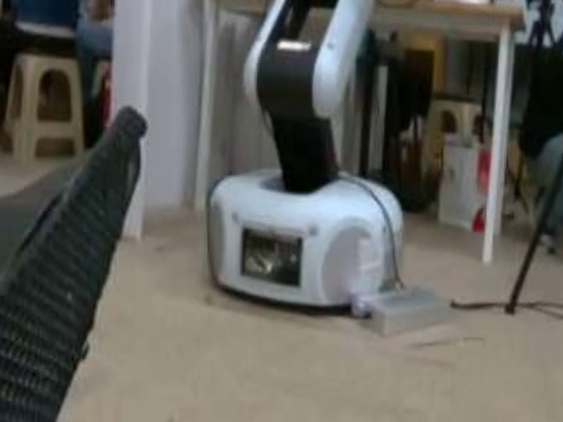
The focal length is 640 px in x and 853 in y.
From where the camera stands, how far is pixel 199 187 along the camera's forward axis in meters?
3.07

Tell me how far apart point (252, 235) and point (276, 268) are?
0.10 metres

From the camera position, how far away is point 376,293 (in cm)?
184.8

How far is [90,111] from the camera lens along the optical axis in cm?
471.7

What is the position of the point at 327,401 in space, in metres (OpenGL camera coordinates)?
(0.099, -0.294, -1.362)

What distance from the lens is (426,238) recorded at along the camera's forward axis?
9.492ft

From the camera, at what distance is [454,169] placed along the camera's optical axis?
3010 millimetres

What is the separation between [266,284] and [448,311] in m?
0.54

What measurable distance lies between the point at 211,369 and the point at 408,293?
664mm

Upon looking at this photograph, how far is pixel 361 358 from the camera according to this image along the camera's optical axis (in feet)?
5.21

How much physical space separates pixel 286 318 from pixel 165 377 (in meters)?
0.44

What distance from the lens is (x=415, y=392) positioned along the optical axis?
1.42 meters

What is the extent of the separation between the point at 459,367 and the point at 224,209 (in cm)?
72.9

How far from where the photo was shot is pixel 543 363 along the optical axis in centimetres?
162.2

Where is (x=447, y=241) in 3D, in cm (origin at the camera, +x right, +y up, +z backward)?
(73.5, -10.1, -280.4)

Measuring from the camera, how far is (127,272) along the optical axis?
2.07 metres

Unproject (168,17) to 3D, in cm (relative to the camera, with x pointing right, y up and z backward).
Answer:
(-48.2, 63.3, -287.2)
